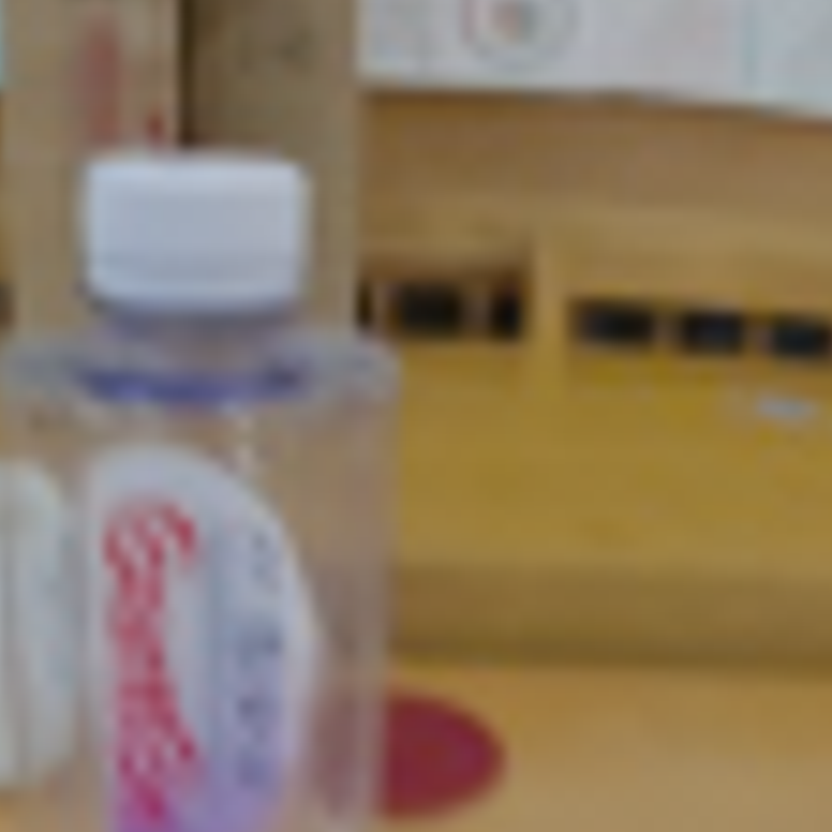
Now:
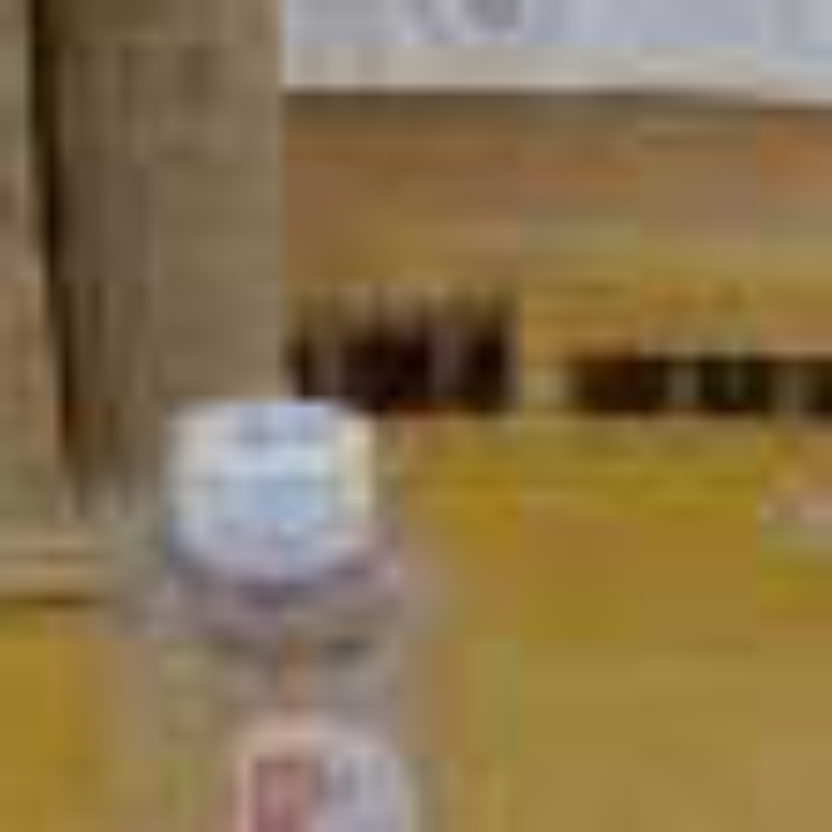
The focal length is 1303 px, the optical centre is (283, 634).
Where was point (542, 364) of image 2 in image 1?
[550, 309]
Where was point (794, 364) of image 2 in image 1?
[758, 318]
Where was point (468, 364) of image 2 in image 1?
[491, 309]
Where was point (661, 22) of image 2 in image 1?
[649, 41]
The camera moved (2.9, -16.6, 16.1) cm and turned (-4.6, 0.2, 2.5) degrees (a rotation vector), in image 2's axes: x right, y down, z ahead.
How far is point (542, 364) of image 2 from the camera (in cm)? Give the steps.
In image 1: (550, 309)
Lens distortion: too large to triangulate
Depth by eye ≈ 75.4 cm
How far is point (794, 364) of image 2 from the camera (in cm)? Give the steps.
In image 1: (758, 318)
Lens distortion: too large to triangulate
Depth by eye ≈ 78.3 cm
